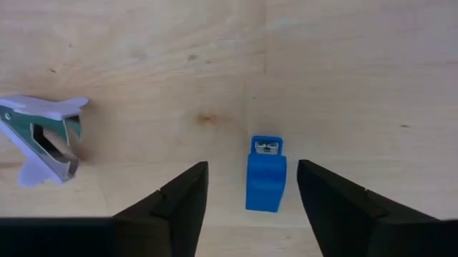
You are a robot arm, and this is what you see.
Looking down from my wrist, is the lilac staple remover at (43, 137) off to my left? True or false? True
Looking at this frame, how far are the fingertips from the small blue block at (266, 183) (centimetres)? About 0.9 centimeters
How much more must the gripper move forward for its fingers to be level with the lilac staple remover at (43, 137) (centimetres)? About 2.1 centimeters
